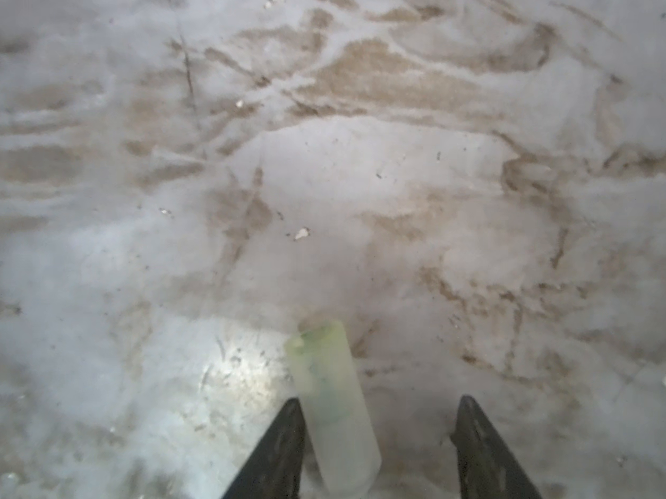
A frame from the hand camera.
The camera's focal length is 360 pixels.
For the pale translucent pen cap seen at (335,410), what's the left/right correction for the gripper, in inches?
0.5 in to the left.
